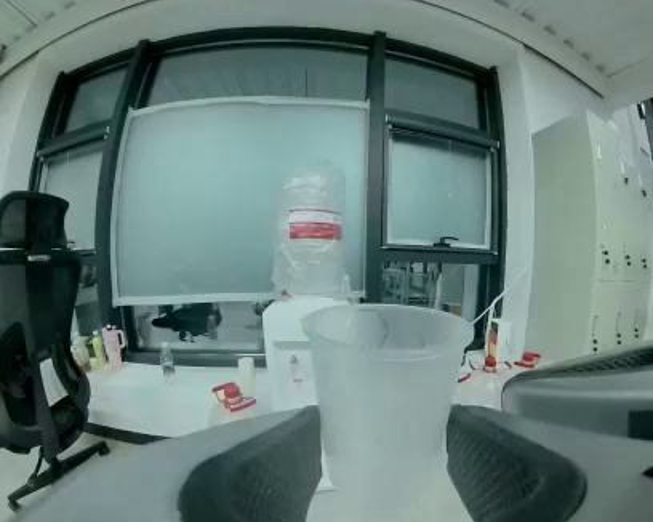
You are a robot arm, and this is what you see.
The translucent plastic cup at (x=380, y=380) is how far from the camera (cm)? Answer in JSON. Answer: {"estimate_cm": 7}
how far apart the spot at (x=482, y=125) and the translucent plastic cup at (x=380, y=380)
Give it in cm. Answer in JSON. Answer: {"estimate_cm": 218}
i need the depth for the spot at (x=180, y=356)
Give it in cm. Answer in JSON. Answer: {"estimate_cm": 139}
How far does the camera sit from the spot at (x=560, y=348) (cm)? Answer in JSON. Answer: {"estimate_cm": 83}
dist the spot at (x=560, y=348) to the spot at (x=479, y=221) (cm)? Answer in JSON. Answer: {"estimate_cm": 98}
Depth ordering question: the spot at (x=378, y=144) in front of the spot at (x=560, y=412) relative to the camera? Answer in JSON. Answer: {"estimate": false}
